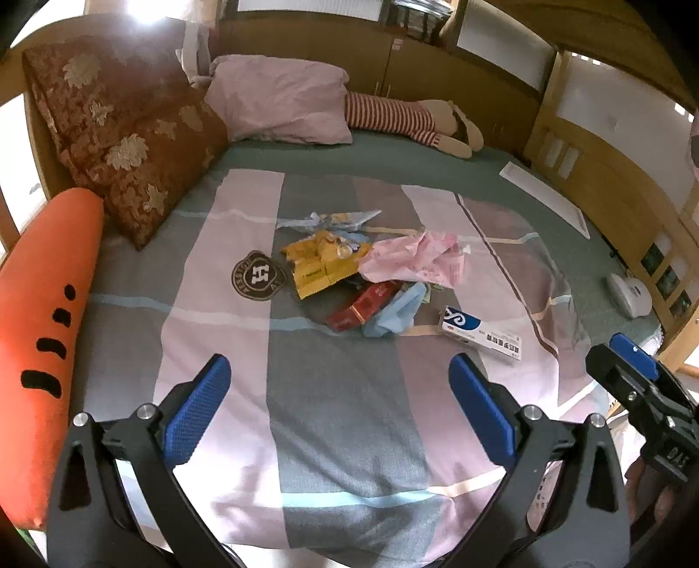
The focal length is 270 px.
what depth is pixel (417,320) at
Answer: Roughly 34.3 centimeters.
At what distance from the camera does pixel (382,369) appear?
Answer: 28.8 centimeters or so.
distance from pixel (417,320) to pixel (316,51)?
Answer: About 127.4 centimeters apart.
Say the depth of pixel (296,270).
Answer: Its depth is about 30.1 centimeters.
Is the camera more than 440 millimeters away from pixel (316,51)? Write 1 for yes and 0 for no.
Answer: 1
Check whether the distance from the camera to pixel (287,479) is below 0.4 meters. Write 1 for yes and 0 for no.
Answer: 1
